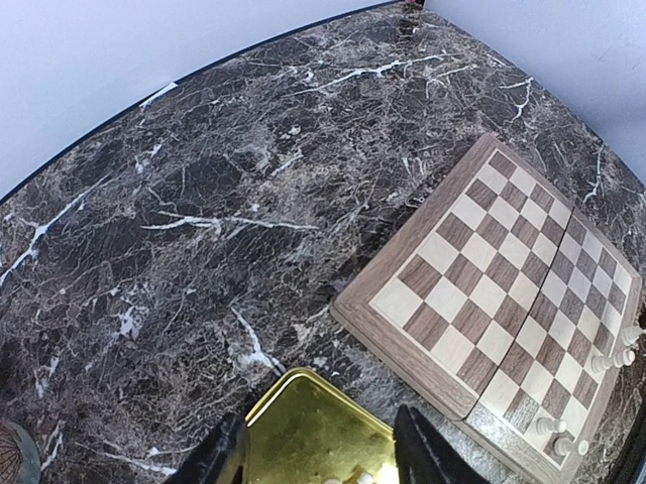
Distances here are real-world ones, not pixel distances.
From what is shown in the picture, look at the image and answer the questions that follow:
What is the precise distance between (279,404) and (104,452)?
0.160 meters

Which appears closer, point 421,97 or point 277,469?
point 277,469

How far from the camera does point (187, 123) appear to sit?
0.371 metres

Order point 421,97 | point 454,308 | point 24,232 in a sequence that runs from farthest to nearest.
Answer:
point 421,97
point 24,232
point 454,308

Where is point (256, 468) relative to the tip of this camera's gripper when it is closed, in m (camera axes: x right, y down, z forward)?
(-0.046, 0.119, 0.133)

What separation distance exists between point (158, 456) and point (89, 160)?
1.063ft

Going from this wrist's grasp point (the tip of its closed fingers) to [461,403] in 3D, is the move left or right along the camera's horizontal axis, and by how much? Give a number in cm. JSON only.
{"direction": "right", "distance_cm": 11.3}

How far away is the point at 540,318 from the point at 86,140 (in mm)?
538

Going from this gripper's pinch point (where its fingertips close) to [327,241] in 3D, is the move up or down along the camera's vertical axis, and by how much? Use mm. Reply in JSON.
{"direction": "up", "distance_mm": 56}

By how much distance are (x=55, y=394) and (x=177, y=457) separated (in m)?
0.129

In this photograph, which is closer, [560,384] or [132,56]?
[560,384]

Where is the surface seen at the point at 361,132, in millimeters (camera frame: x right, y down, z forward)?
(54, -127, 381)

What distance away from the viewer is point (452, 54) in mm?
486

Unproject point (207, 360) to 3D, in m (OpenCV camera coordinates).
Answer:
(-0.087, 0.095, 0.262)

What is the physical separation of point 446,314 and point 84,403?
1.051 feet

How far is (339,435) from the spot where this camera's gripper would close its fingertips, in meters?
0.178

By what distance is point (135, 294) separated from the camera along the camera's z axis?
280 millimetres

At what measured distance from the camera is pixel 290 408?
0.815 feet

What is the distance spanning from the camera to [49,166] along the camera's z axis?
0.335 m

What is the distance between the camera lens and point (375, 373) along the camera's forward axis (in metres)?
0.268

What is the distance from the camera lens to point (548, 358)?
253 mm

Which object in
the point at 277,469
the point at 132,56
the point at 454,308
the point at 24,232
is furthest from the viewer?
the point at 132,56

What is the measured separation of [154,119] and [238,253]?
21.3 cm

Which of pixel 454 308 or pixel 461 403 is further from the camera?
pixel 454 308

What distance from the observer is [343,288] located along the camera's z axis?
27.2 cm

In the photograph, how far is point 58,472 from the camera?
0.653 ft

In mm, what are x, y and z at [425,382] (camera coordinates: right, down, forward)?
(85, 107, 242)
